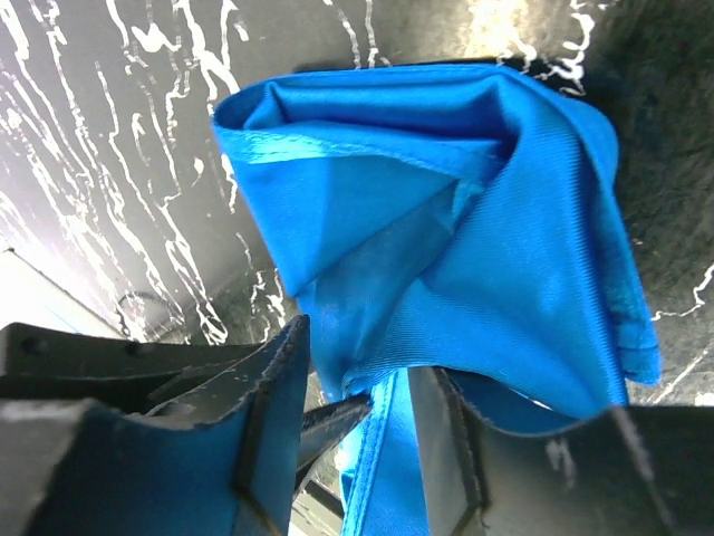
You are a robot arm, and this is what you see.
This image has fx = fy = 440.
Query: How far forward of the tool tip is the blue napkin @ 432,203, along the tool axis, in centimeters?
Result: About 0.5 centimeters.
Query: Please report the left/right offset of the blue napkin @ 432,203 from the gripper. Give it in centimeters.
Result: 2.0 centimeters to the right, more or less.
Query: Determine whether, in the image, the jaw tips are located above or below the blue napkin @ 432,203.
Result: The jaw tips appear below the blue napkin @ 432,203 in the image.
